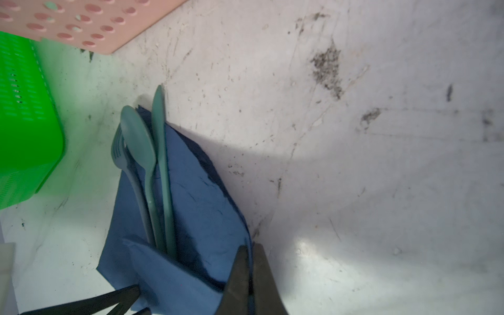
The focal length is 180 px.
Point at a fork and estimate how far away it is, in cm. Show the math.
Position in the image: (123, 160)
Endpoints: (114, 136), (155, 243)
Size in pixels = √((155 - 114)² + (243 - 136)²) = 115 px
Physical size ≈ 10.5 cm
Depth = focal length × physical size / size in pixels = 180 × 10.5 / 115 = 16.4 cm
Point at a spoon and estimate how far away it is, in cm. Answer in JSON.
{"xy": [135, 132], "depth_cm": 15.5}
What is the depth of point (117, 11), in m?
0.129
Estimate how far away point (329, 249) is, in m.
0.108
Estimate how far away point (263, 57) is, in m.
0.115
